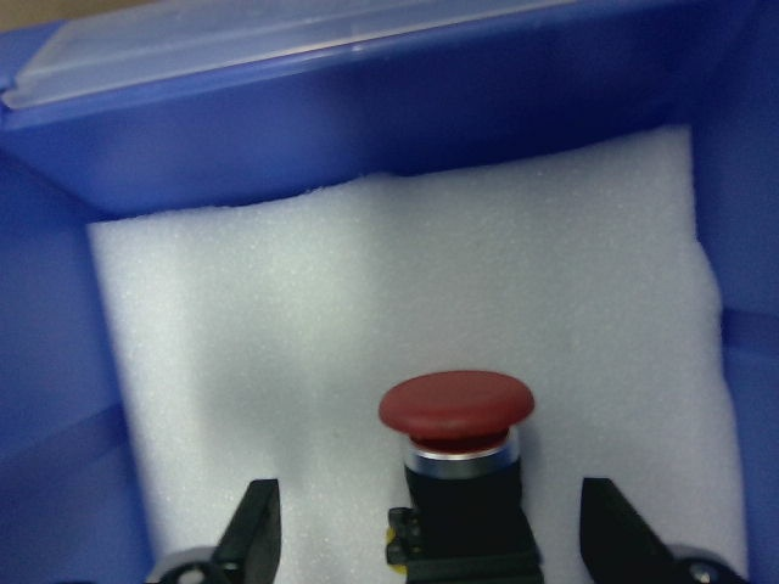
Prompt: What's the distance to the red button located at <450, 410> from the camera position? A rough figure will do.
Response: 0.13 m

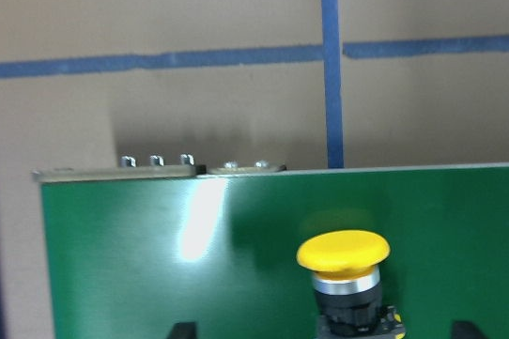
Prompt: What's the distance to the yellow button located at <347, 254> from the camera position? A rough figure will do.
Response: 0.19 m

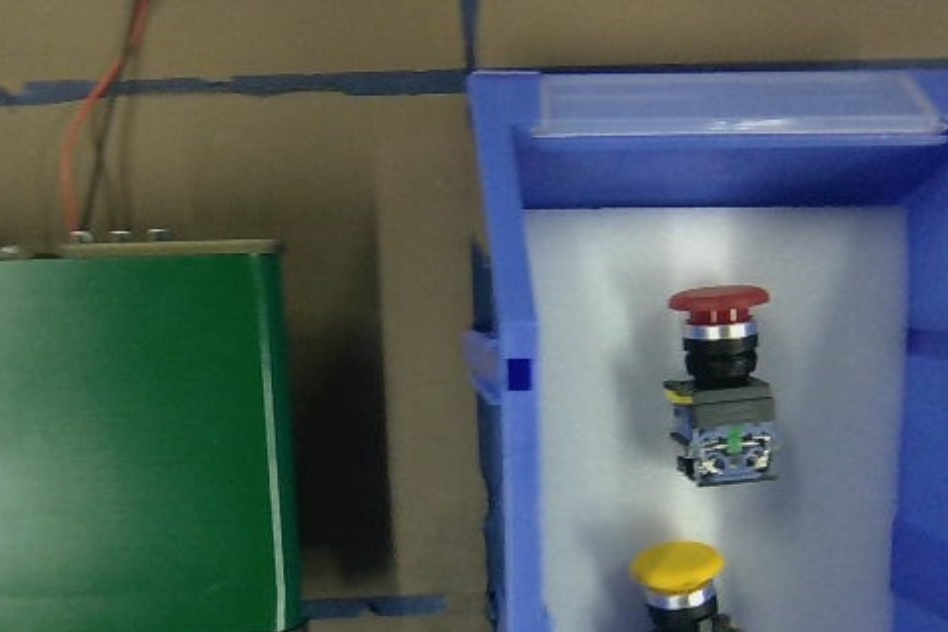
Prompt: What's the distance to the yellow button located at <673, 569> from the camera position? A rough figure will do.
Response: 0.38 m

